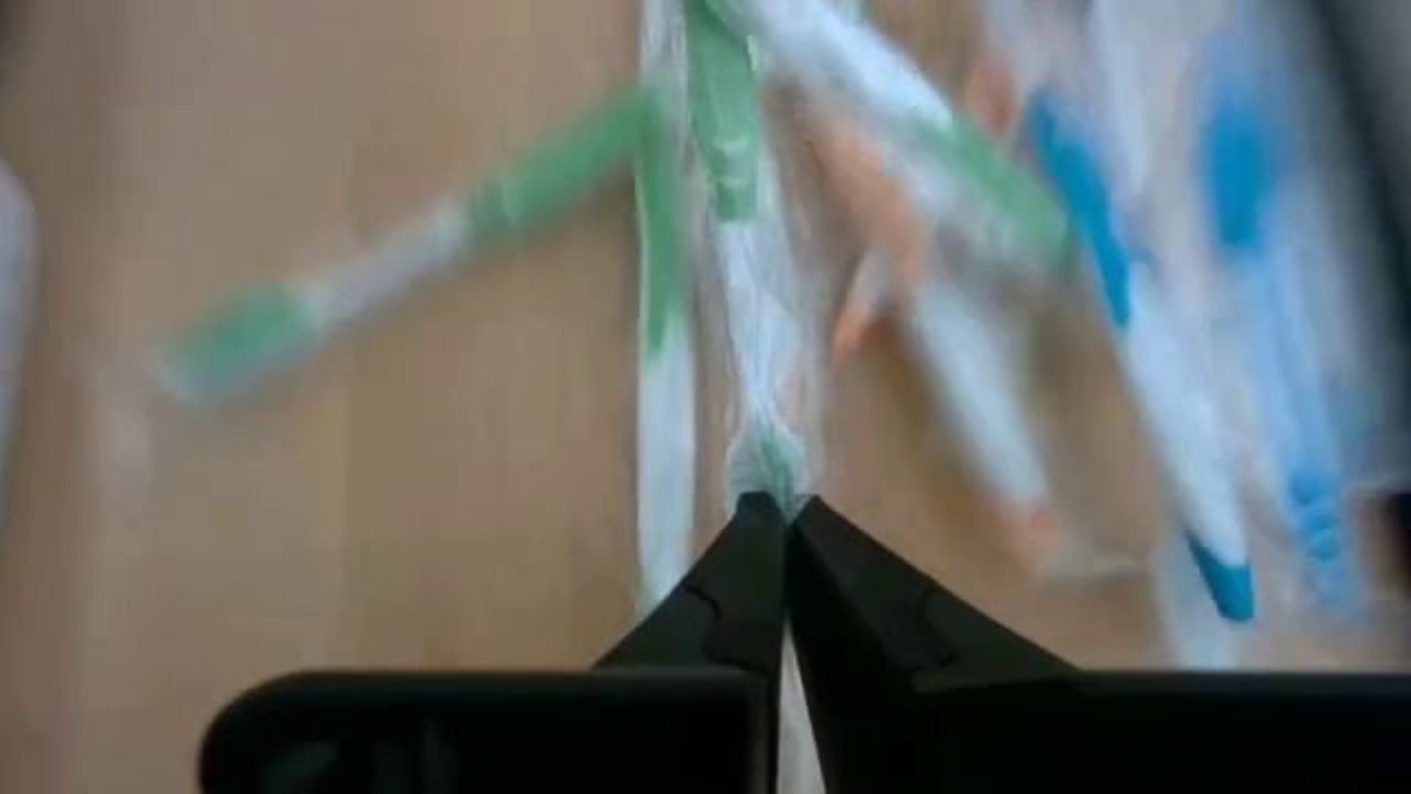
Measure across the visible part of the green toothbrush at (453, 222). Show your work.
True size ~ 12.2 cm
Endpoints: (165, 384), (640, 118)
Apparent size = sqrt((640 - 165)**2 + (384 - 118)**2) = 544 px
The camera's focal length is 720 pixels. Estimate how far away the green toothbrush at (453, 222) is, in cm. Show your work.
Distance from the camera = focal length * true size / apparent size = 720 * 12.2 / 544 = 16.1 cm
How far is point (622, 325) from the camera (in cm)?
16.8
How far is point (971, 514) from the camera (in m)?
0.170
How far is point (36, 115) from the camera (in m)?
0.158
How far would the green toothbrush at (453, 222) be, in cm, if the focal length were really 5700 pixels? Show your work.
Distance from the camera = focal length * true size / apparent size = 5700 * 12.2 / 544 = 127.8 cm
